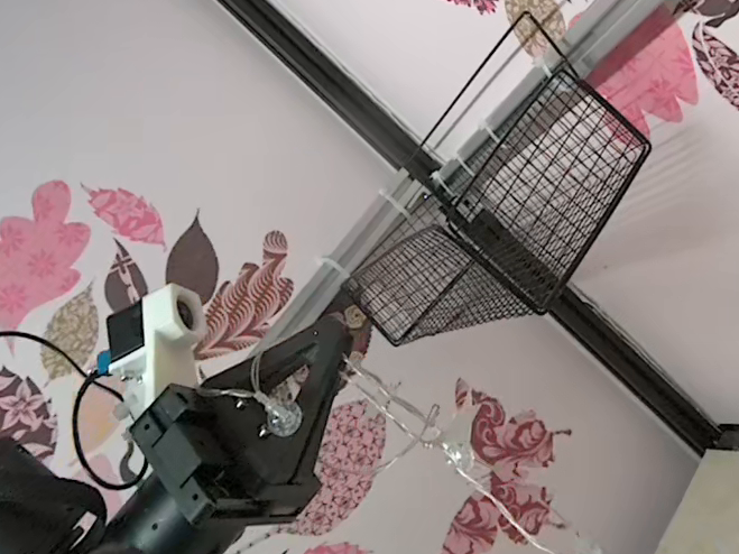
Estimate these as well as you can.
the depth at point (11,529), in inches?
17.6 inches
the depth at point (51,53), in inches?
32.9 inches
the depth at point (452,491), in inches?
33.7 inches
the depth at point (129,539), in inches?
17.5 inches
